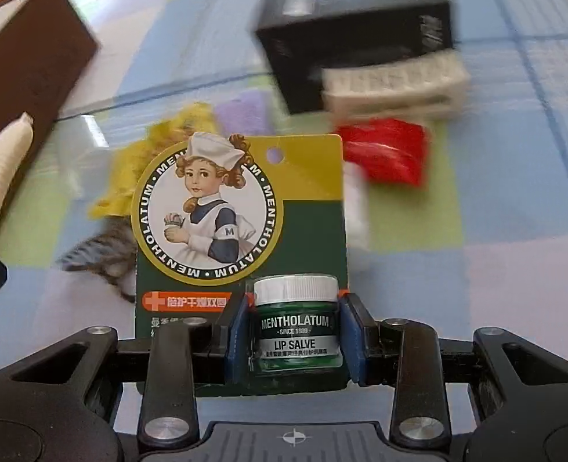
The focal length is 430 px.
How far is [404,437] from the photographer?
5.8 cm

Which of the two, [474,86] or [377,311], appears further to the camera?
[474,86]

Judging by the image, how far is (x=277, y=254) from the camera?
0.147 metres

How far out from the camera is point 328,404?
20.2cm

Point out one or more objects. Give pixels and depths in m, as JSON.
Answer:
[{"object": "lip salve card", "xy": [249, 216], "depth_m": 0.149}]

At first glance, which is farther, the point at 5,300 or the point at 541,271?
the point at 5,300

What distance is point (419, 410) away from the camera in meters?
0.063

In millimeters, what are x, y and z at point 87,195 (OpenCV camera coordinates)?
(-161, -27, 332)

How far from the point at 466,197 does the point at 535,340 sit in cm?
9.2

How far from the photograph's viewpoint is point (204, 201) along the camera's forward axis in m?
0.150

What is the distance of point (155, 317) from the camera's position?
0.459 feet

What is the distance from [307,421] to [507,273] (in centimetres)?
12.7

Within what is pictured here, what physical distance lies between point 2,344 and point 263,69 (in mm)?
308

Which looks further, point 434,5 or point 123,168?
point 123,168

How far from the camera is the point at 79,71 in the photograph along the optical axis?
43.1cm

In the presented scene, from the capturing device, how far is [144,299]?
0.142 m

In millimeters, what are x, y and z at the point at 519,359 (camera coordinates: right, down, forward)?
(48, 27, 77)

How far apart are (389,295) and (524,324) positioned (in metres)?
0.073
